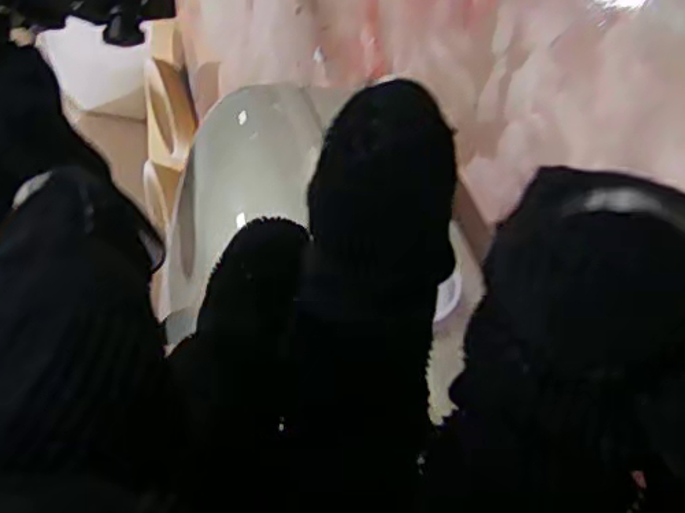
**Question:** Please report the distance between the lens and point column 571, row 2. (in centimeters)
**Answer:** Approx. 24.3 centimeters.

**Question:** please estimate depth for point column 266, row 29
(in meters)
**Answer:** Approx. 0.538 meters.

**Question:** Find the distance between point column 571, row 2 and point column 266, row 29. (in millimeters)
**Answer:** Approx. 333 millimeters.

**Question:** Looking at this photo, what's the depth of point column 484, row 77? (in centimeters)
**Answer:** Approx. 28.9 centimeters.

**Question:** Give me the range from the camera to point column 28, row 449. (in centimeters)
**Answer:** Approx. 6.0 centimeters.

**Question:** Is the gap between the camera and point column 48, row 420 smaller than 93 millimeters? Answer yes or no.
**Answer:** Yes.

